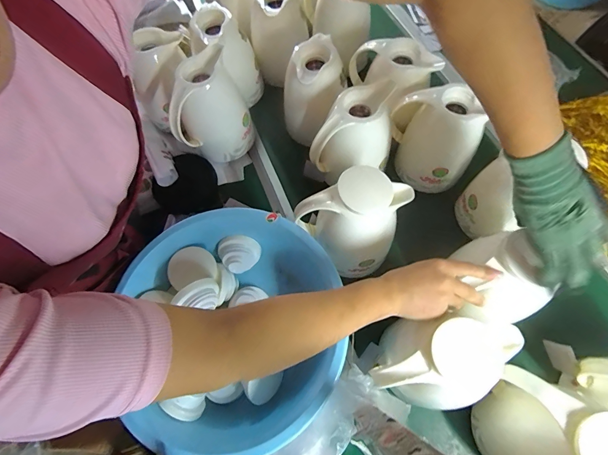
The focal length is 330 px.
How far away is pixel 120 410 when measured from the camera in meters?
0.219

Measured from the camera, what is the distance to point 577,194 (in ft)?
1.139

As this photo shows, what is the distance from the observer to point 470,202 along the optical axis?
2.037 feet

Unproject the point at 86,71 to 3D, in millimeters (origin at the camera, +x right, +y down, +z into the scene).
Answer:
(-154, -111, 232)

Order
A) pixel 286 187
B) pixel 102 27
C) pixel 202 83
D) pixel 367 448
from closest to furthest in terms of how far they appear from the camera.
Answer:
pixel 102 27 < pixel 367 448 < pixel 202 83 < pixel 286 187

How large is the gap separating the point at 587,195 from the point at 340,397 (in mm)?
397

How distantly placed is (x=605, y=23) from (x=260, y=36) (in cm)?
158.9

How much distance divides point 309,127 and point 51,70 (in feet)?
1.818

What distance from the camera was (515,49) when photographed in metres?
0.271

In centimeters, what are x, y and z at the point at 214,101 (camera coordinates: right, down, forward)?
(-17.9, -25.1, 65.1)

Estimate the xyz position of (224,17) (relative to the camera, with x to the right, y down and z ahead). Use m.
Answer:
(-0.171, -0.450, 0.699)

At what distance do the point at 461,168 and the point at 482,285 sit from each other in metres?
0.262

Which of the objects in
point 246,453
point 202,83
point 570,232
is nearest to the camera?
point 570,232

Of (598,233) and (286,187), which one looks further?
(286,187)

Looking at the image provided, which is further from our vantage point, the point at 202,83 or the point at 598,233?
the point at 202,83

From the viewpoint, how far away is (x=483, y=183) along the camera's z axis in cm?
62.5

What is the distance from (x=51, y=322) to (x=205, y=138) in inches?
21.76

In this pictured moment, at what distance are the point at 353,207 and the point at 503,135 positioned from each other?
7.97 inches

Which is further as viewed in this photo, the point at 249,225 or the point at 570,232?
the point at 249,225

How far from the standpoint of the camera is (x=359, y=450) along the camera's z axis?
0.530 m

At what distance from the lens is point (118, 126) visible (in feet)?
0.913

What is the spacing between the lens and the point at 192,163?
2.445 feet

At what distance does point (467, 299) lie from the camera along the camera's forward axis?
44.2 centimetres
